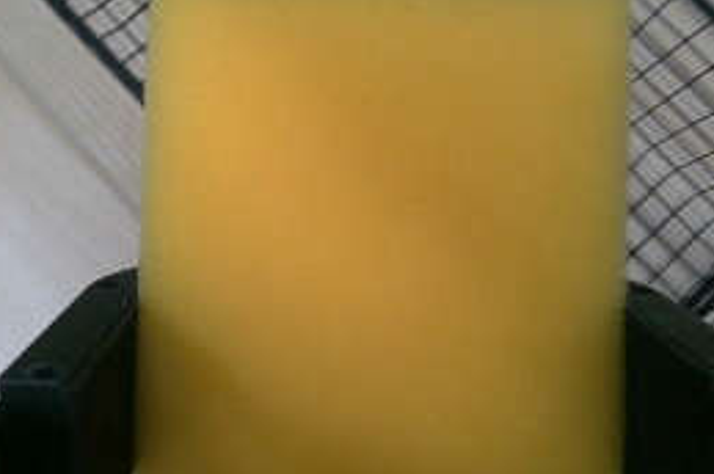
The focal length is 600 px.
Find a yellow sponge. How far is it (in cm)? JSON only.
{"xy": [381, 356], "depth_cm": 8.0}
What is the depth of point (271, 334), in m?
0.080
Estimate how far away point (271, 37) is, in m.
0.080
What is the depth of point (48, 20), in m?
0.261
